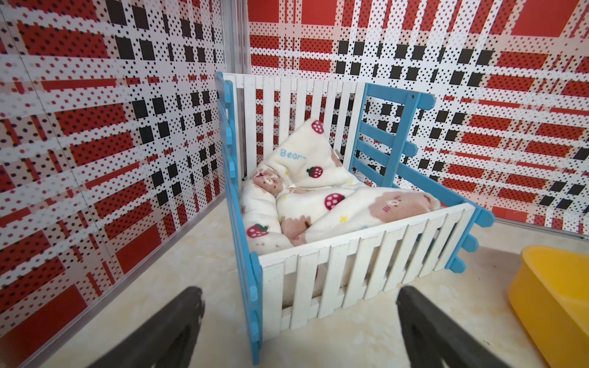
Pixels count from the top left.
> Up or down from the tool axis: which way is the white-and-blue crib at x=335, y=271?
down
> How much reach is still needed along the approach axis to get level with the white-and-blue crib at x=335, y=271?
roughly 8 cm
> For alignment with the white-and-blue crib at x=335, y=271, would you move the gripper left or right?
right
